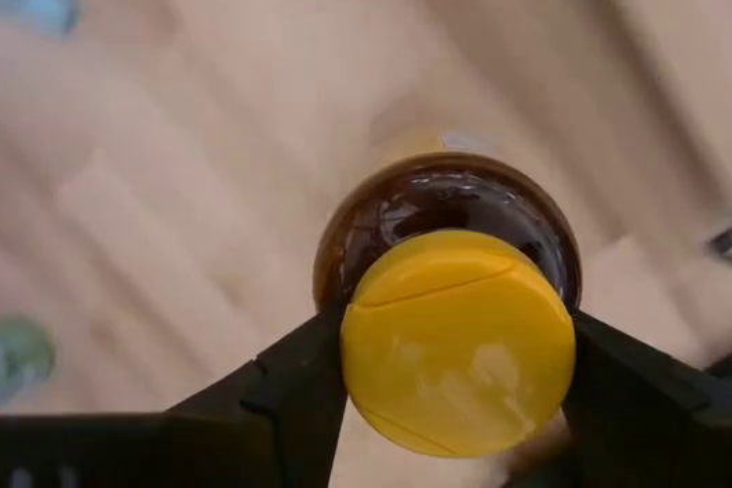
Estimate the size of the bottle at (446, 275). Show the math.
True size ≈ 7.0 cm
Edge pixels: (404, 159), (509, 447)
Size in the image = √((509 - 404)² + (447 - 159)²) = 307 px
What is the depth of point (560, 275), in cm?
11.3
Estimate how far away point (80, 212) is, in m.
0.276
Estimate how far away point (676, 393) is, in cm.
6.3
